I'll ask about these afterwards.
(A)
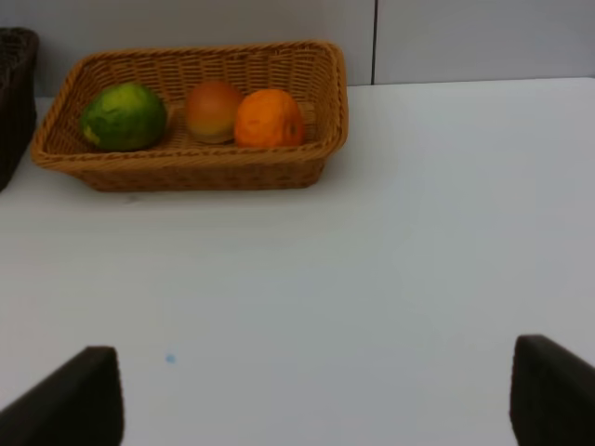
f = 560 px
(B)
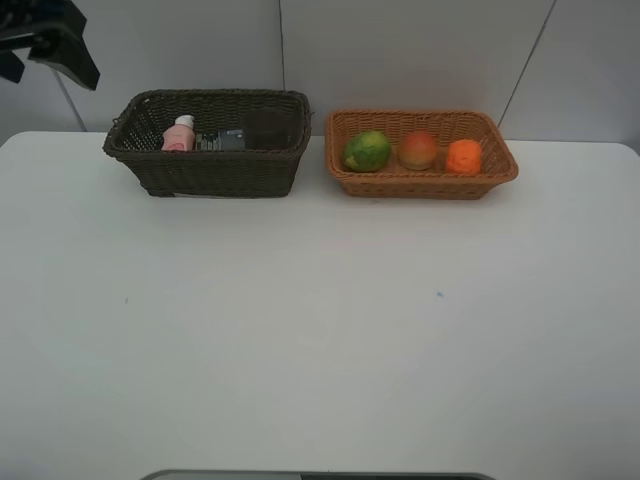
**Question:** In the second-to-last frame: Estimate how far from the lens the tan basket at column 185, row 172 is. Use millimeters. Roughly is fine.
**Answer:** The distance from the camera to the tan basket at column 185, row 172 is 542 millimetres.

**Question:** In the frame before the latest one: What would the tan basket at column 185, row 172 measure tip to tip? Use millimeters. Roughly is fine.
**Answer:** The true length of the tan basket at column 185, row 172, not its pixel size, is 301 millimetres.

